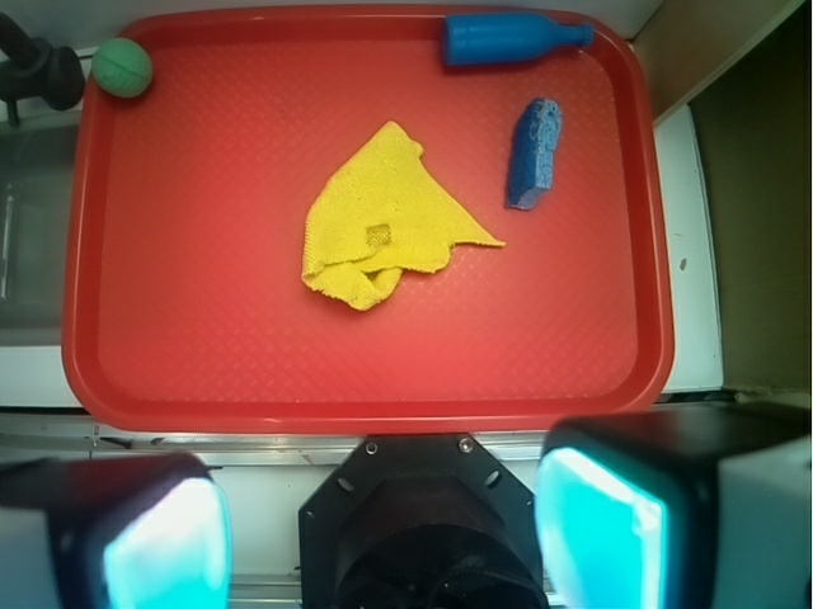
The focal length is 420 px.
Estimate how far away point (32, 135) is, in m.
0.30
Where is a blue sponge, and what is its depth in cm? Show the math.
Pixel: (537, 130)
Edge pixels: (524, 208), (543, 99)
Size in the image = √((543 - 524)² + (208 - 99)²) = 111 px
Physical size ≈ 7.5 cm
Distance from the camera = focal length × physical size / size in the image = 420 × 7.5 / 111 = 28.4 cm
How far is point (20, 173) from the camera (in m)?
0.30
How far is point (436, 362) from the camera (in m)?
0.29
